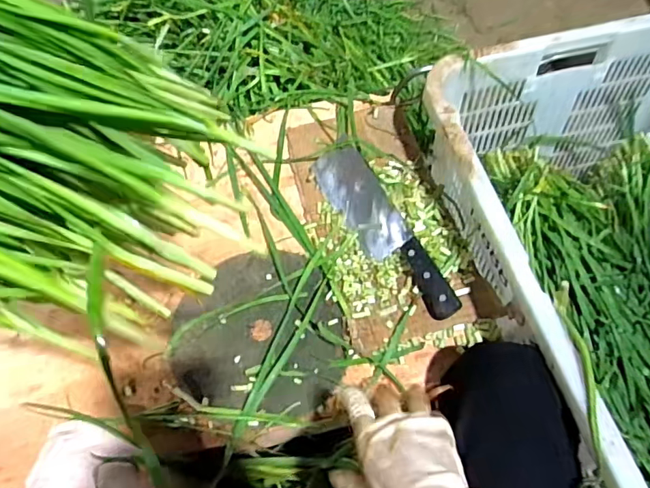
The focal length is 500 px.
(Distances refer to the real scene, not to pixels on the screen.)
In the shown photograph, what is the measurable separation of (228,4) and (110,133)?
0.62 m

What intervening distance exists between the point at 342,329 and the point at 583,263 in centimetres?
36.4

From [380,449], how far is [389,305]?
8.30 inches

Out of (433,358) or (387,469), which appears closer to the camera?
(387,469)

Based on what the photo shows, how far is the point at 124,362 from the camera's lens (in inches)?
22.33

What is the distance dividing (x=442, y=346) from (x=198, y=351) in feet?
0.90

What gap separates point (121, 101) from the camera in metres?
0.27

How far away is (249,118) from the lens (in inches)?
29.62

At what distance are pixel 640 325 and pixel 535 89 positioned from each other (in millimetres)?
356

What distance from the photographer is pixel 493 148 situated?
2.525ft

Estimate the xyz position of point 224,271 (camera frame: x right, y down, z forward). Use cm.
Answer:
(-12.2, 3.3, 61.7)

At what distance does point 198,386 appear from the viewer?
21.60 inches

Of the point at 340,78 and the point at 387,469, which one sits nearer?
the point at 387,469

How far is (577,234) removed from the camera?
0.71 metres

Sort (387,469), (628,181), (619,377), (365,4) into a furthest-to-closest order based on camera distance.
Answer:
1. (365,4)
2. (628,181)
3. (619,377)
4. (387,469)

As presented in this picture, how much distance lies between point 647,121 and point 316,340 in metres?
0.63

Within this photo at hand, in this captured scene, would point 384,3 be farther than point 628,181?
Yes

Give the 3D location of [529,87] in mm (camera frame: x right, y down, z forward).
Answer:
(288, -220, 708)

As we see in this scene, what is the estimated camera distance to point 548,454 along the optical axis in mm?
424

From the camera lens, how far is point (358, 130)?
71.0 cm

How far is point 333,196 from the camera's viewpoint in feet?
2.13

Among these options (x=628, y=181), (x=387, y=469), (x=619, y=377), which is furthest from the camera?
(x=628, y=181)

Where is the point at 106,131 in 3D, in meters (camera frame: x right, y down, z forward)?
(-0.119, -0.061, 0.275)
